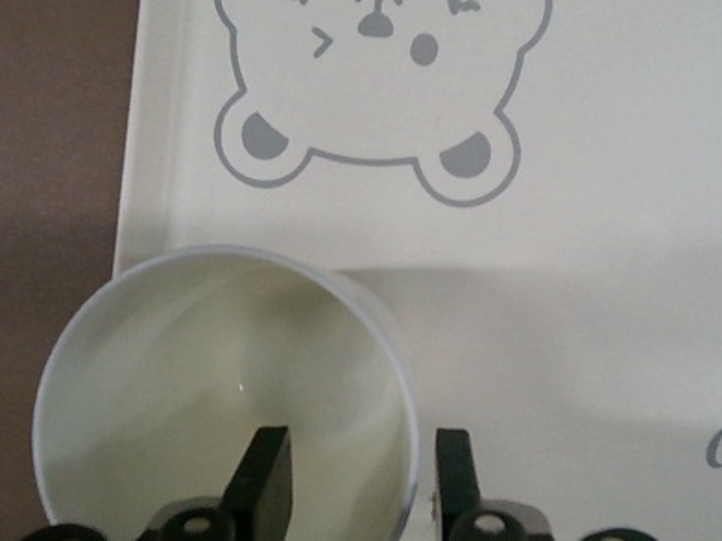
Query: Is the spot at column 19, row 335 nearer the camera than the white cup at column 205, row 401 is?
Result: no
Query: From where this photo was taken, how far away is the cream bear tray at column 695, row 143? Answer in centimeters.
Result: It's 20.0 cm away.
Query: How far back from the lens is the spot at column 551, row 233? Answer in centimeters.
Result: I'd estimate 20.8 cm.
